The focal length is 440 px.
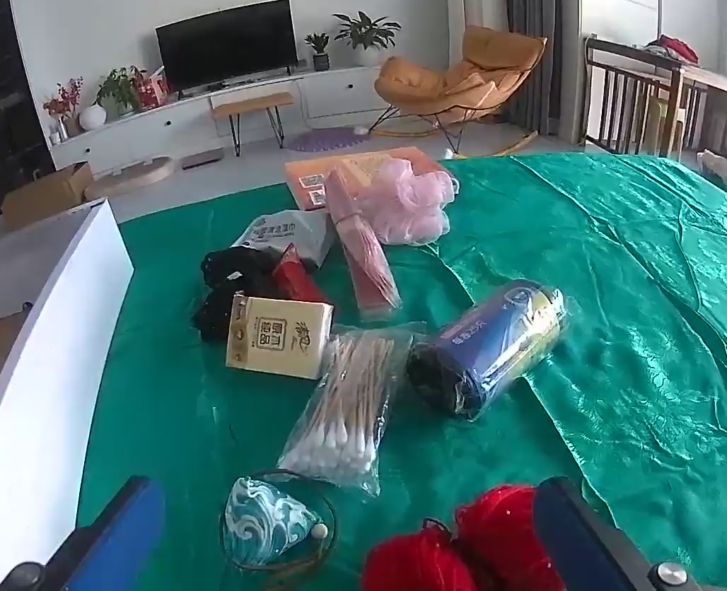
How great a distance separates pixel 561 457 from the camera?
24.3 centimetres

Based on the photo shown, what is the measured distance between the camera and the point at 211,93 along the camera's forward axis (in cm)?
244.6

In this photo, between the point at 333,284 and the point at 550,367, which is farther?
the point at 333,284

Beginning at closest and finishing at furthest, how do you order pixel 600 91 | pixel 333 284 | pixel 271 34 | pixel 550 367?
pixel 550 367
pixel 333 284
pixel 600 91
pixel 271 34

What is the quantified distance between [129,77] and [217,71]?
1.961 ft

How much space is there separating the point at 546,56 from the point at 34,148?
3.387m

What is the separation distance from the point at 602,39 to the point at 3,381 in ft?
9.340

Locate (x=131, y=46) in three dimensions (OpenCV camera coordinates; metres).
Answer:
(-1.476, -1.713, 2.244)

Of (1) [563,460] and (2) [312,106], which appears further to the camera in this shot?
(2) [312,106]

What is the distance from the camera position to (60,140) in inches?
91.97

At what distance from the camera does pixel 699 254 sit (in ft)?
1.415

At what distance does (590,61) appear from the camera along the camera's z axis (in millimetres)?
1993

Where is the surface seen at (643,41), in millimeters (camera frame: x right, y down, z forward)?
(1745, -1674, 1979)

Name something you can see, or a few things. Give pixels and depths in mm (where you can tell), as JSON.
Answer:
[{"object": "tissue pack", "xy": [280, 336], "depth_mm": 307}, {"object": "teal patterned pouch", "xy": [269, 524], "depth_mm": 198}, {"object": "open white box", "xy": [36, 379], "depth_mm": 226}, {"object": "orange book", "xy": [315, 169], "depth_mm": 595}, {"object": "green tablecloth", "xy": [658, 308], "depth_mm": 352}, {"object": "pink mesh puff", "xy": [411, 202]}]

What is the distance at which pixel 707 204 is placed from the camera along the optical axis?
1.836 ft

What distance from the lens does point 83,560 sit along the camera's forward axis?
6.0 cm

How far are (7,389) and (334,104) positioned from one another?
2.784 meters

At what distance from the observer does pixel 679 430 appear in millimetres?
244
